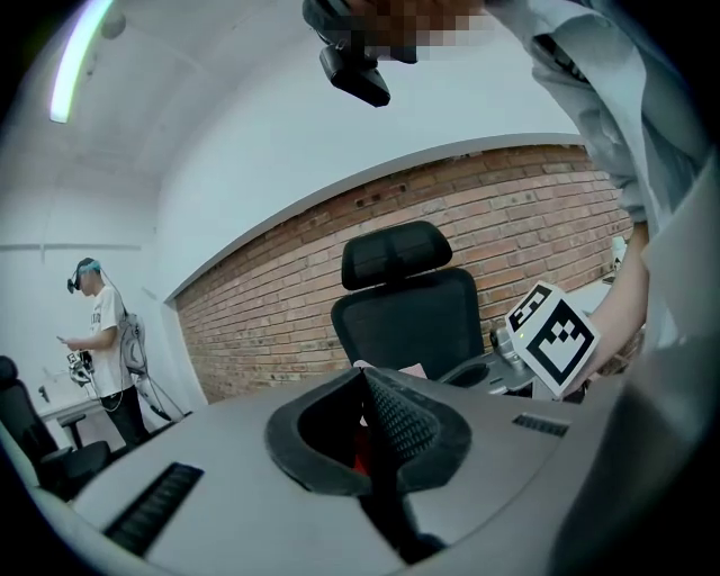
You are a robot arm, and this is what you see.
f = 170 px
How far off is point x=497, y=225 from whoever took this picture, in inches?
About 21.5 inches from the camera.

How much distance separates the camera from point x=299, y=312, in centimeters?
83.8 centimeters from the camera.

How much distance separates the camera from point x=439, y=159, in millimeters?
548 millimeters, roughly.

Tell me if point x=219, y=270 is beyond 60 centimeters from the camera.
Yes

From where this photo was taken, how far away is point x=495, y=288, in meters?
0.565 meters from the camera.

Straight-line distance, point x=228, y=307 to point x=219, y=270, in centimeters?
I get 28.3 centimeters.

